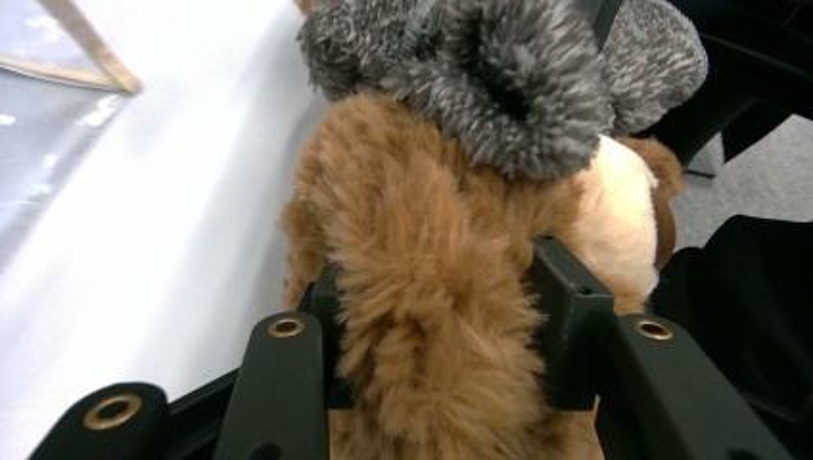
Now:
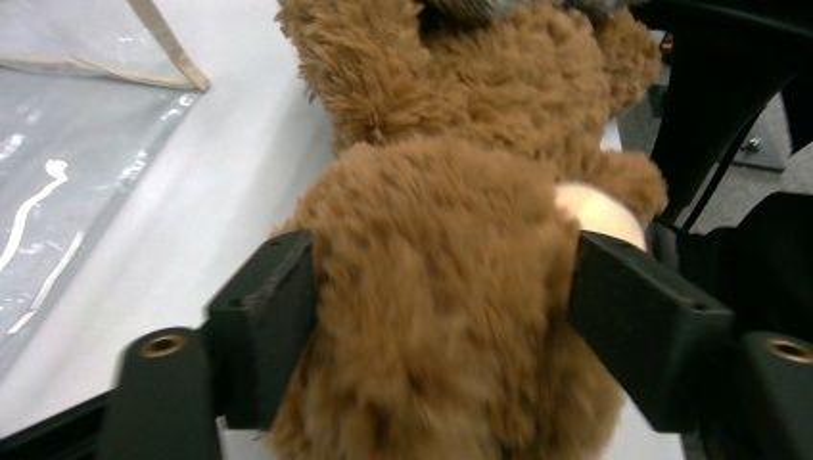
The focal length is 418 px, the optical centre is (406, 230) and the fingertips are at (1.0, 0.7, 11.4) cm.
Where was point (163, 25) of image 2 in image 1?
[77, 14]
